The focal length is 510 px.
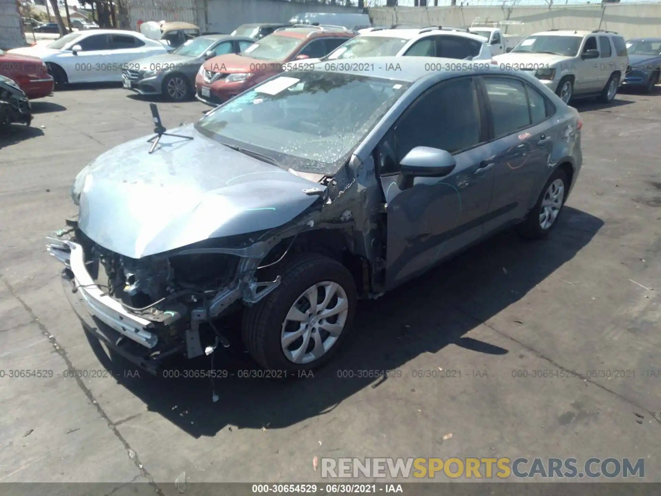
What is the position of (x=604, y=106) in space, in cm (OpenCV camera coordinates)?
(759, -391, 1422)

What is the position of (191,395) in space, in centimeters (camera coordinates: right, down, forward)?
(-85, 90, 313)

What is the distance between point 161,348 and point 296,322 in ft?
2.64

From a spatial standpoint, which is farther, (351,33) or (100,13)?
(100,13)

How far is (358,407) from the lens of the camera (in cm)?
309

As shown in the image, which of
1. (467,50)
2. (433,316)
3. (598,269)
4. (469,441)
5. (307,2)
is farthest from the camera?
(307,2)

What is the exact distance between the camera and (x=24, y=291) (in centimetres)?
415

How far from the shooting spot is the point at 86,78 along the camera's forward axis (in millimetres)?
14609

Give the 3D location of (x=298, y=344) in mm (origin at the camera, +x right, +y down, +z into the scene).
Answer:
(-200, 604, 3197)

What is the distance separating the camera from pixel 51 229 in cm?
521

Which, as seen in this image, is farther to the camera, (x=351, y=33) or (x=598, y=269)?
(x=351, y=33)

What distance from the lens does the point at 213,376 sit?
10.7 ft

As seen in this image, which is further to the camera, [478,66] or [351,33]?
[351,33]

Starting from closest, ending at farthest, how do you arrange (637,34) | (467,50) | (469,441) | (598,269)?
(469,441)
(598,269)
(467,50)
(637,34)

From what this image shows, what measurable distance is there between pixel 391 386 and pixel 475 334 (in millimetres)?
929

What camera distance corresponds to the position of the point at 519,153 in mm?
4457

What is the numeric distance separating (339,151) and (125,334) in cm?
171

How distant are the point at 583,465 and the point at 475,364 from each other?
0.91m

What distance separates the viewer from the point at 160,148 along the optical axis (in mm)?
3730

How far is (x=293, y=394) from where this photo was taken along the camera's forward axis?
3.18 metres

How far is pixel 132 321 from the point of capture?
8.95ft

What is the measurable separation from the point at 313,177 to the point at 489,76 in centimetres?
206

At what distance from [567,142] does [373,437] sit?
3.78 metres
